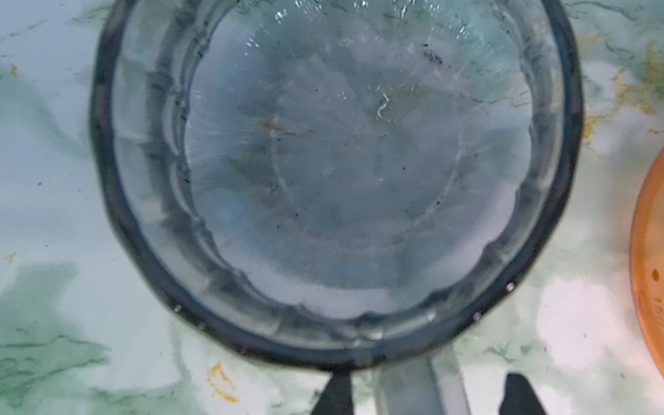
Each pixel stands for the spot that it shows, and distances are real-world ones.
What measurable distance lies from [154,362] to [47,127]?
7.6 cm

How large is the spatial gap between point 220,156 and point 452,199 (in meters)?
0.075

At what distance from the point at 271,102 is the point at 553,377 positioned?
0.394 ft

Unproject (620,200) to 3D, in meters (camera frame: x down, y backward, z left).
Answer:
(-0.002, -0.174, -0.094)

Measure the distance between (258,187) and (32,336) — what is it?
0.077 meters

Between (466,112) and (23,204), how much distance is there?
14.0cm

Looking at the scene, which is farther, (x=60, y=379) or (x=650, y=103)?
(x=60, y=379)

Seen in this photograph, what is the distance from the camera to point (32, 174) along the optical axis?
19.3 centimetres

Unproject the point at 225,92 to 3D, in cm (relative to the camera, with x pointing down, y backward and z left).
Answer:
(-3.6, -18.5, 3.3)

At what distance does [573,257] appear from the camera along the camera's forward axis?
0.177 m

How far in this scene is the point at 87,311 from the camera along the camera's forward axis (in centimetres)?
19.3

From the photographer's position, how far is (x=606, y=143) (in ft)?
0.568

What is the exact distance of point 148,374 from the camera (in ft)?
0.631

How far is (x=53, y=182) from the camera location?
0.632 feet

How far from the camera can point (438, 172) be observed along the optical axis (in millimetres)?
180

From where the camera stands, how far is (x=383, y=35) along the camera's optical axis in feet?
0.589

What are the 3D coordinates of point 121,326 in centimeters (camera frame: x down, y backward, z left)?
(3.0, -19.3, 6.1)

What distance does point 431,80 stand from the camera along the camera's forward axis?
0.179 metres

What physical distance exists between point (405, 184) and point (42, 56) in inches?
4.83
